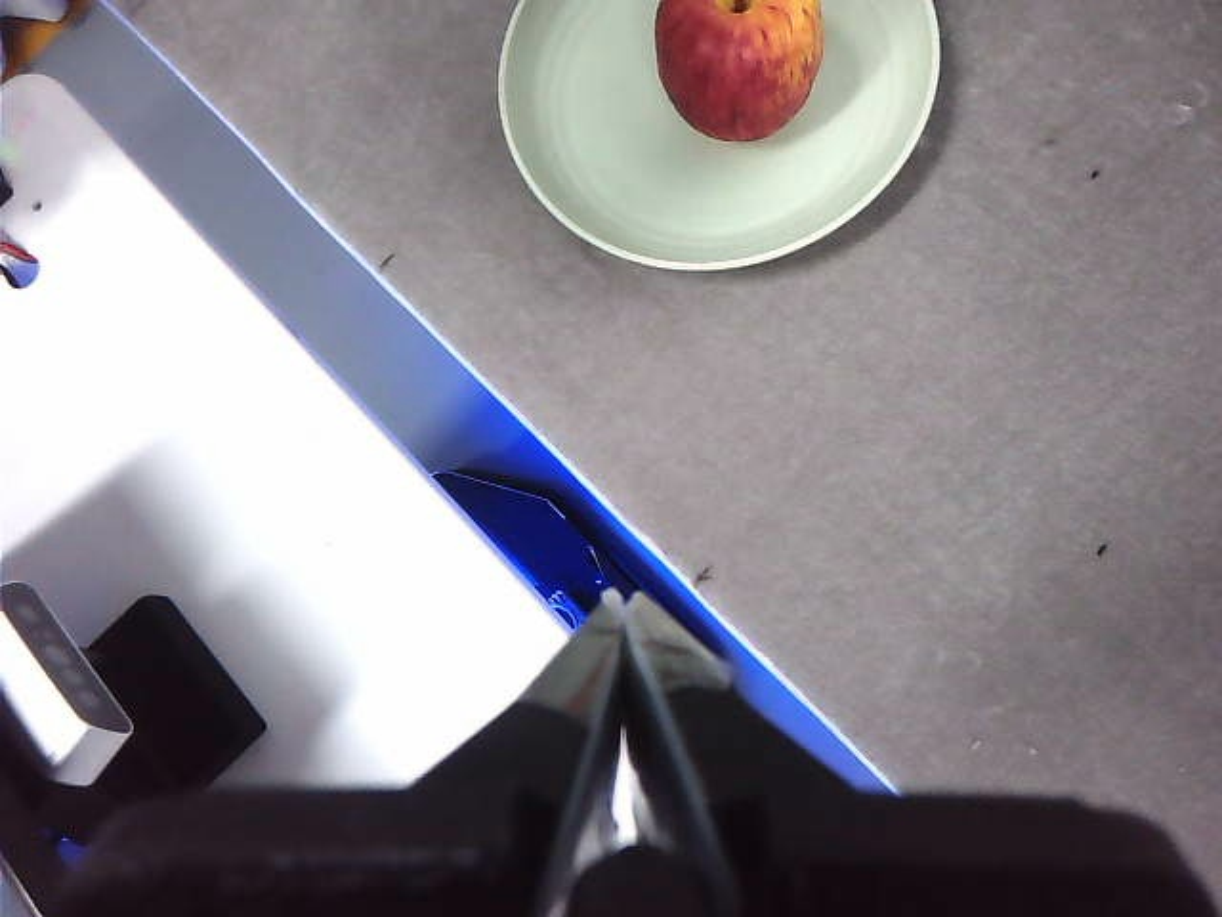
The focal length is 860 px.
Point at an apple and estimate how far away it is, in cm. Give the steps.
Position in the image: (739, 63)
Endpoints: (657, 70), (820, 70)
Span in the image = 820 − 657 = 163 px
Physical span ≈ 6.9 cm
Depth = focal length × physical span / span in the image = 860 × 6.9 / 163 = 36.4 cm
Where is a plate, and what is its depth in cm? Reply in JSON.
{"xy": [611, 161], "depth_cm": 42.1}
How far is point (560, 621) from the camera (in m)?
0.38
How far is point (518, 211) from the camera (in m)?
0.42
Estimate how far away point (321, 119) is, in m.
0.45
